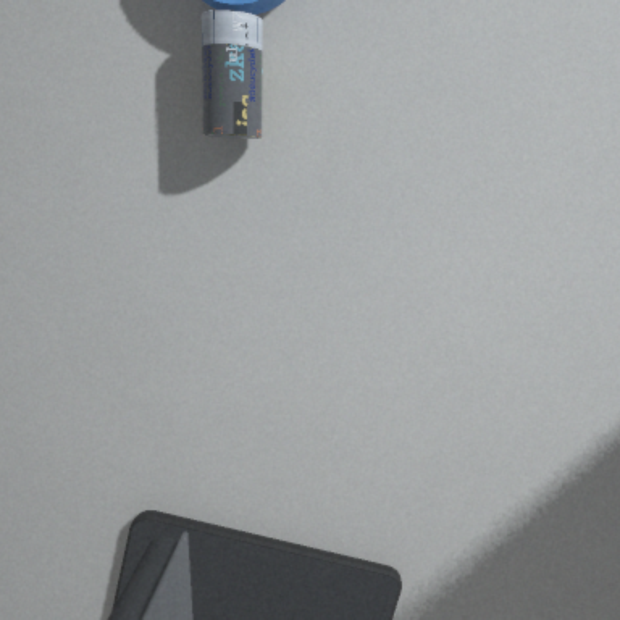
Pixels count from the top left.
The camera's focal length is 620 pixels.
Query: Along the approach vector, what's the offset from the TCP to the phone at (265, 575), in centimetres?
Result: 20.4 cm more.
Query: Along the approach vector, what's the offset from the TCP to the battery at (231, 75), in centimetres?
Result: 18.8 cm more.
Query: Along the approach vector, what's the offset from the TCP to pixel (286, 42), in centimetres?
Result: 21.3 cm more.
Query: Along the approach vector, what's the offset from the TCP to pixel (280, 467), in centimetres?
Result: 21.3 cm more.
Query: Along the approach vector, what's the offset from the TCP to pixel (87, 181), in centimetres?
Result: 21.4 cm more.
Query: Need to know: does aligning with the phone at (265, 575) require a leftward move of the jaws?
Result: Yep
